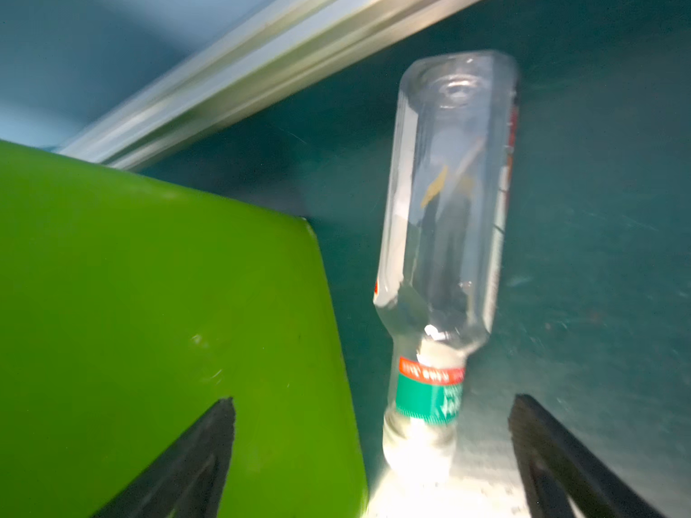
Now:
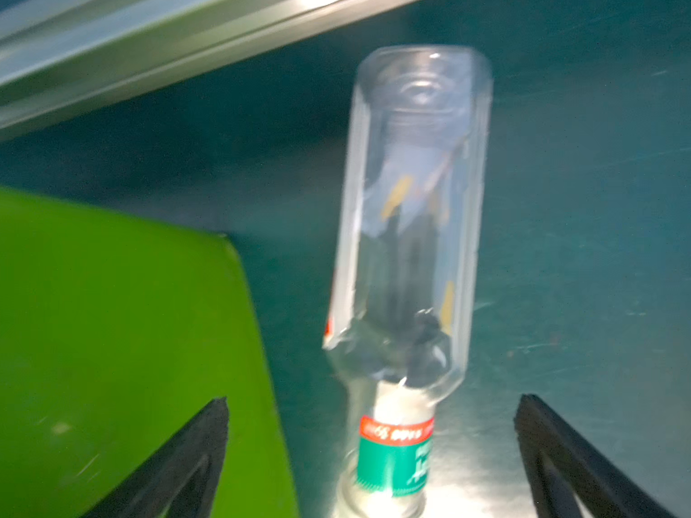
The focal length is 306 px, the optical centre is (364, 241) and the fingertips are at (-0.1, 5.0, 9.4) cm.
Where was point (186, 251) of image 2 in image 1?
[278, 228]
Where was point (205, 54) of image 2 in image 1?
[291, 82]
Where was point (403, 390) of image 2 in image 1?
[437, 341]
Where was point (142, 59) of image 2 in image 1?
[249, 92]
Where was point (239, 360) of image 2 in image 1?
[314, 312]
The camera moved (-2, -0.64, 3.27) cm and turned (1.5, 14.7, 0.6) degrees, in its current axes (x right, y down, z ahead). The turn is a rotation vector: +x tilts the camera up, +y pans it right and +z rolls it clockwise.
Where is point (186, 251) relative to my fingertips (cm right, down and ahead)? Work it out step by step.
In image 1: (278, 228)
Lens distortion: small, but non-square pixels can throw off triangulation
Estimated depth ≈ 16.1 cm
Right of the camera = (x - centre x) · depth / focal length = (186 - 364) · 16.1 / 306 = -9.4 cm
Down from the camera = (y - centre y) · depth / focal length = (251 - 241) · 16.1 / 306 = 0.5 cm
From the fingertips = (right, down, depth) - fingertips = (-9.4, 0.5, 16.1) - (-0.1, 5.0, 9.4) = (-9.3, -4.5, 6.7) cm
Is that point where the fingertips would close? no
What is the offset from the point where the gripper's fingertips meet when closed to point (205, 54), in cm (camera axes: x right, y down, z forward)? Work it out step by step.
In image 1: (291, 82)
Lens distortion: small, but non-square pixels can throw off triangulation
Estimated depth ≈ 13.3 cm
Right of the camera ≈ -7.0 cm
Down from the camera ≈ -7.6 cm
From the fingertips = (right, down, depth) - fingertips = (-7.0, -7.6, 13.3) - (-0.1, 5.0, 9.4) = (-6.9, -12.6, 3.9) cm
Is that point where the fingertips would close? no
